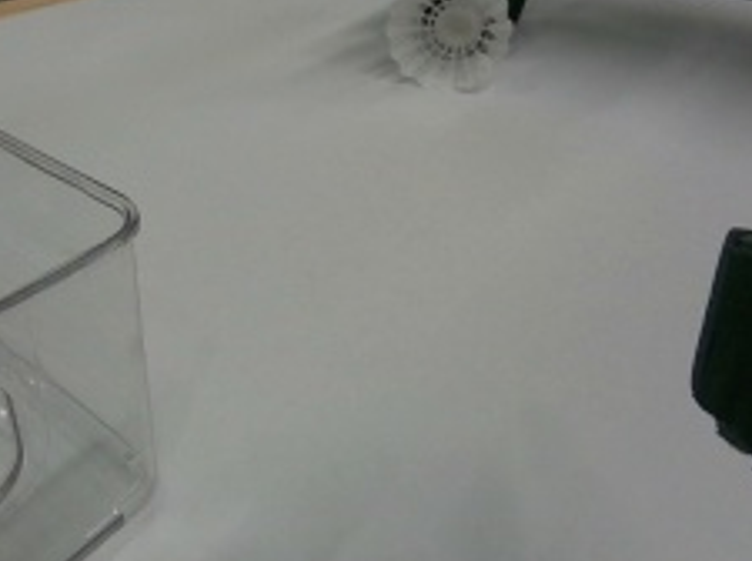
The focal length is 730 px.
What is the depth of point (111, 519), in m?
0.163
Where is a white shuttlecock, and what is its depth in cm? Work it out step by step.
Pixel: (449, 25)
Opposite edges: (389, 28), (509, 28)
Span in pixels = 509 - 389 = 120 px
Actual span ≈ 6.4 cm
Depth = focal length * actual span / span in pixels = 730 * 6.4 / 120 = 38.9 cm
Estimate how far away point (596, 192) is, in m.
0.300
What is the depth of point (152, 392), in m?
0.203
